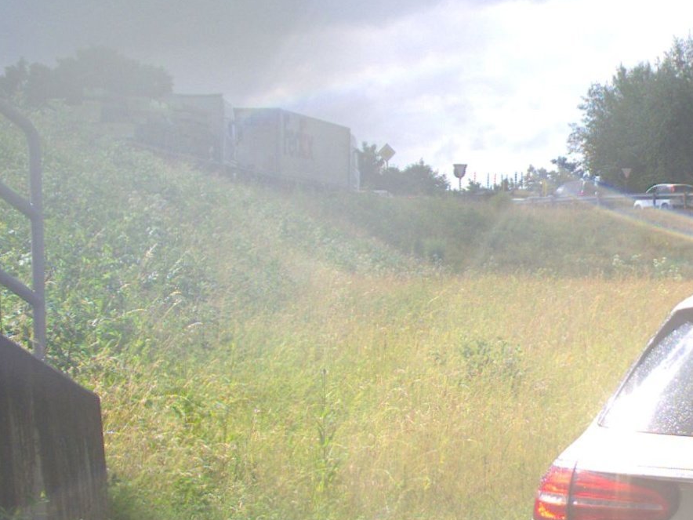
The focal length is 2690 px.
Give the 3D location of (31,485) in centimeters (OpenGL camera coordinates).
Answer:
(-144, -102, -1238)

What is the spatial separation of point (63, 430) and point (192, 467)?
1999mm

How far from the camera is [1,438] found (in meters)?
12.3

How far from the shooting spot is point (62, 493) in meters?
12.6

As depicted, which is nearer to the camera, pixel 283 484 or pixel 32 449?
pixel 32 449

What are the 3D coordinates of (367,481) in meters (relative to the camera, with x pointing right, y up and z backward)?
(0.14, -1.44, -17.59)

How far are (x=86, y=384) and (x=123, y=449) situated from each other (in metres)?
0.57

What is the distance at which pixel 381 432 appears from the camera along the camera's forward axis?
19.1 m

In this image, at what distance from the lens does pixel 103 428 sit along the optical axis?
42.2ft

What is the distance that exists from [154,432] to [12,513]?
2225mm

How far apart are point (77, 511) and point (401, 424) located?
6310 millimetres

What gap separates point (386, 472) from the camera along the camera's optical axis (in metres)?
17.1

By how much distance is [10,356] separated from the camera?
12359 millimetres

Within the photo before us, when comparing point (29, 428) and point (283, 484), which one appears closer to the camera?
point (29, 428)

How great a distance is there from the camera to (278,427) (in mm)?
17154

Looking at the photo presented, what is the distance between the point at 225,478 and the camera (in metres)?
14.7

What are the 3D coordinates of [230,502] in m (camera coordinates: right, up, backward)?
(-0.60, -1.23, -13.81)

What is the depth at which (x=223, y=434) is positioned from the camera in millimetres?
16392

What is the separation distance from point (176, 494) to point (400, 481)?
11.1ft

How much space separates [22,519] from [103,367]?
2.31 m
